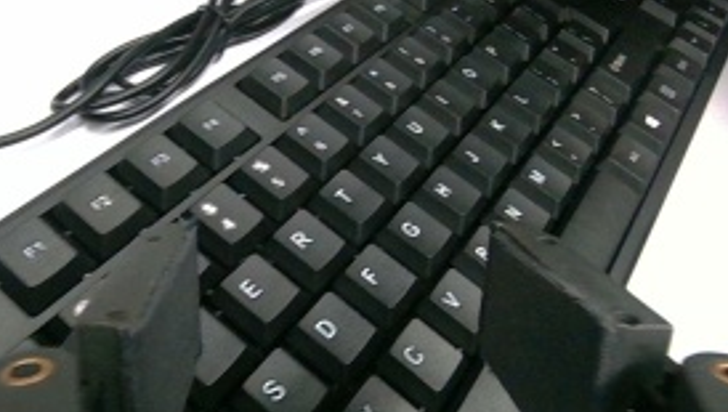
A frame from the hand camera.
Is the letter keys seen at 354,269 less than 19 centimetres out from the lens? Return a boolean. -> True
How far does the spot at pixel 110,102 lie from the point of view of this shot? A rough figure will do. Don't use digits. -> Sixteen centimetres
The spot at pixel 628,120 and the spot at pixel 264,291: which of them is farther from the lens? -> The spot at pixel 628,120
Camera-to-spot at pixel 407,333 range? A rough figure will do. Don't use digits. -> Thirteen centimetres
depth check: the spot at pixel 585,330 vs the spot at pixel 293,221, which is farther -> The spot at pixel 293,221
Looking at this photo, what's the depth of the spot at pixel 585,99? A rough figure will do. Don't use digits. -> Twenty-one centimetres
